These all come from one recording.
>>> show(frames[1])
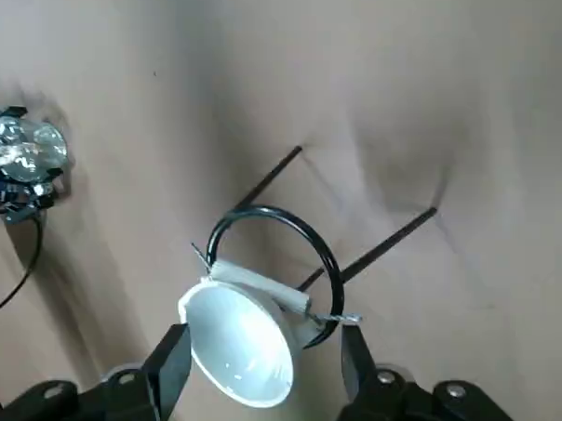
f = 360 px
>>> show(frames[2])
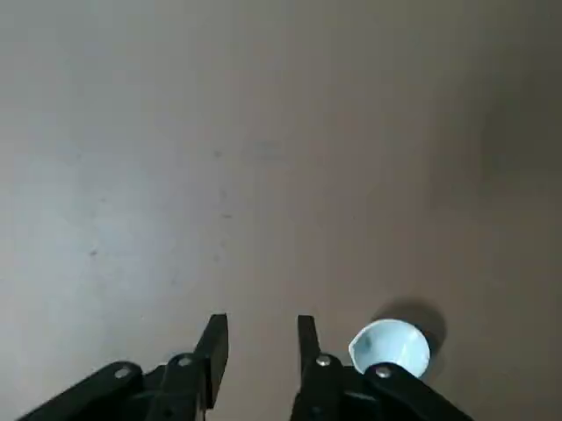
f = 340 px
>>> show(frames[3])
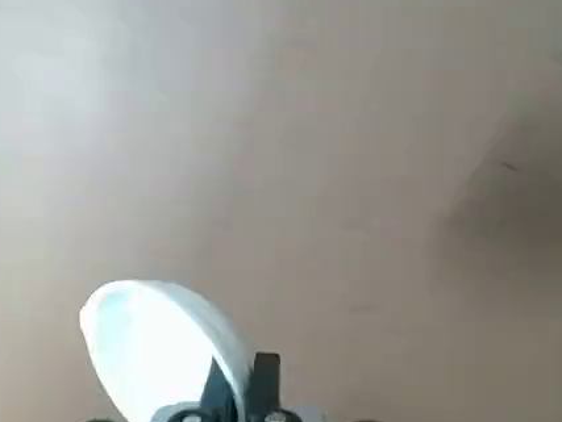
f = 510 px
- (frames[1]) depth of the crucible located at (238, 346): 181 millimeters
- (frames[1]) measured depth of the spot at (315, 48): 261 millimeters
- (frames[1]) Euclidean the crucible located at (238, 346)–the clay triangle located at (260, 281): 35 millimeters
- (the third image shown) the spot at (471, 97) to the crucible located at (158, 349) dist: 193 millimeters
